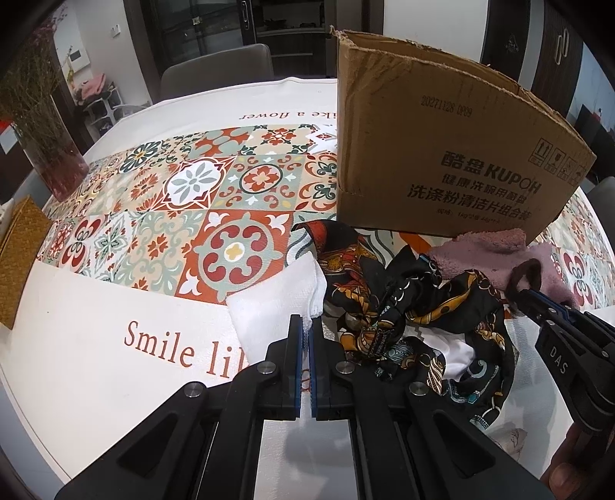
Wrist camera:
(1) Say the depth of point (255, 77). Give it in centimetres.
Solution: approx. 50.1 centimetres
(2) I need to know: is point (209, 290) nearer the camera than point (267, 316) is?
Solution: no
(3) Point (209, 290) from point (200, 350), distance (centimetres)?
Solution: approx. 5.1 centimetres
